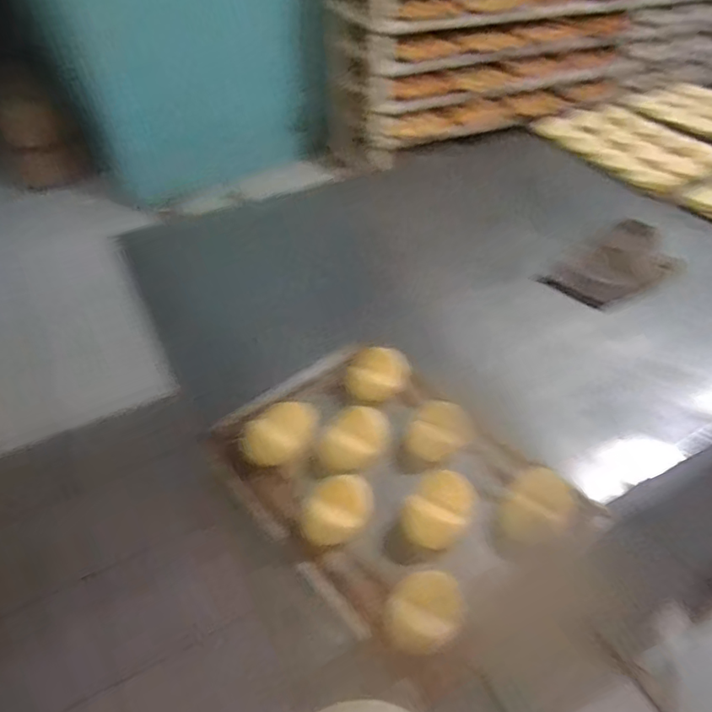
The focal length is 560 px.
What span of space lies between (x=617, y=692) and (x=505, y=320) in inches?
36.58

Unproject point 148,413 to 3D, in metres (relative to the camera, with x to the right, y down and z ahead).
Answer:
(-0.682, 0.194, 1.860)

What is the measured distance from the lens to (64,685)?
4.648 feet

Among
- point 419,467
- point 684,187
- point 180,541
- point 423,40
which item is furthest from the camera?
point 423,40

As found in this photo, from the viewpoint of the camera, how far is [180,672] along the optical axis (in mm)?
1499

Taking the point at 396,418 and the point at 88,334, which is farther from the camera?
the point at 88,334

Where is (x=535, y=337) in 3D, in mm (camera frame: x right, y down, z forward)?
(299, -29, 913)

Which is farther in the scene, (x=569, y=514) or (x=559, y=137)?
(x=559, y=137)

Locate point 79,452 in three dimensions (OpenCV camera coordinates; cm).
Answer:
(-85.8, 30.3, 175.7)

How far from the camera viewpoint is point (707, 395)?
2.621 feet

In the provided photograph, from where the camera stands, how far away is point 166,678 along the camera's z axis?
148.4 cm

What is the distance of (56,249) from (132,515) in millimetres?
1436

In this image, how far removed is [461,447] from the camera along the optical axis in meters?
0.75

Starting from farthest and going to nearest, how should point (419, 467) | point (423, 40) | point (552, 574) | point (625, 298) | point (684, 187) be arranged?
point (423, 40) → point (684, 187) → point (625, 298) → point (419, 467) → point (552, 574)

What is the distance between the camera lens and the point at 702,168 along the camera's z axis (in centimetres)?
137.0

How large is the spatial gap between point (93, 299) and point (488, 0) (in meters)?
2.21

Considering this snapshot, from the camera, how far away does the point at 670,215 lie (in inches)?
49.75

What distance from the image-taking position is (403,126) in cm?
270.5

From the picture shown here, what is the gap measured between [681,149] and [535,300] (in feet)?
2.88

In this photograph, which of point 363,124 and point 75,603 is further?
point 363,124

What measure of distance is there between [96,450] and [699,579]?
1802mm

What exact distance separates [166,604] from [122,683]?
217 millimetres

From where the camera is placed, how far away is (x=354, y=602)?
24.09 inches
